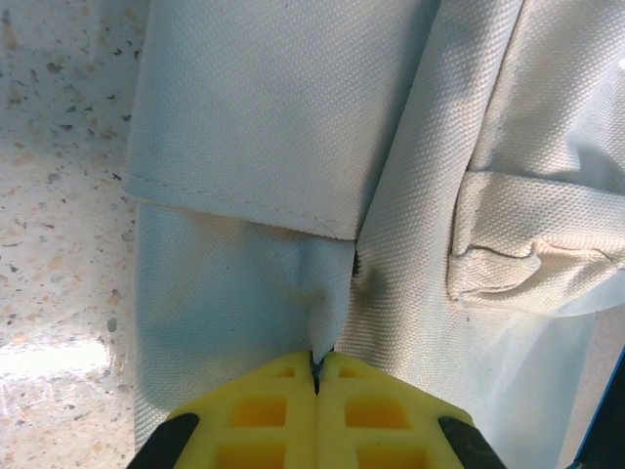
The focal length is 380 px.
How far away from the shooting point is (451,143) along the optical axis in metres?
0.10

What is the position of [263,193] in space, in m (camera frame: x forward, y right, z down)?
(0.102, -0.013, -0.011)

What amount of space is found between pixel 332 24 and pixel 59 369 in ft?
0.46

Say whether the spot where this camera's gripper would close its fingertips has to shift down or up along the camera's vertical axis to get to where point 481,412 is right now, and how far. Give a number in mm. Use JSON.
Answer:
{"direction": "down", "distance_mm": 46}

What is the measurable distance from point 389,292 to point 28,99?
11.5cm

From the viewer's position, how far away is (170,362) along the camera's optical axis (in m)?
0.10

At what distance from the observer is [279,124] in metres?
0.10

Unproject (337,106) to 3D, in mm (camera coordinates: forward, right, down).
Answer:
(102, 7, -34)

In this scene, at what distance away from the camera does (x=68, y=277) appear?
12.3cm

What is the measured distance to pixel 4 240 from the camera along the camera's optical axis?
0.365 ft

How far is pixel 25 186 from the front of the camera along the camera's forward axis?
11.0 cm

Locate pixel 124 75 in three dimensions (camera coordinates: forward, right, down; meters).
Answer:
(0.116, -0.058, -0.049)

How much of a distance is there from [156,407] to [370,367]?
0.212ft

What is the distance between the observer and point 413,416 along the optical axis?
0.206 feet

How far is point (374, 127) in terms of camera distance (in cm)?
10.6

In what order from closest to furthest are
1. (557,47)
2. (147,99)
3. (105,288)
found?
(147,99)
(557,47)
(105,288)

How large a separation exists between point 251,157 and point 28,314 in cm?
9.0

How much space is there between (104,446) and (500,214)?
16.9cm

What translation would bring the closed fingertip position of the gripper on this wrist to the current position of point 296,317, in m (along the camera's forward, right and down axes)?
(0.014, -0.006, -0.011)

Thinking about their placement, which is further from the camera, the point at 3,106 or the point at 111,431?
the point at 111,431

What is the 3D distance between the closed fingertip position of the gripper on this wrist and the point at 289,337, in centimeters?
1.7

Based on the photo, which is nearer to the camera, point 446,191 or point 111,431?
point 446,191

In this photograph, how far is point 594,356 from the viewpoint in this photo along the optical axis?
0.50m

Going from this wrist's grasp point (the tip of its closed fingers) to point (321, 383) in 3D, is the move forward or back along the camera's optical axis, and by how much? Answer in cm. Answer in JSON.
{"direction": "back", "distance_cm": 1.9}

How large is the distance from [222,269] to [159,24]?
0.06 metres

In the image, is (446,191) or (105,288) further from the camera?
(105,288)

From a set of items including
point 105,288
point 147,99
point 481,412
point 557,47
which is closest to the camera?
point 147,99
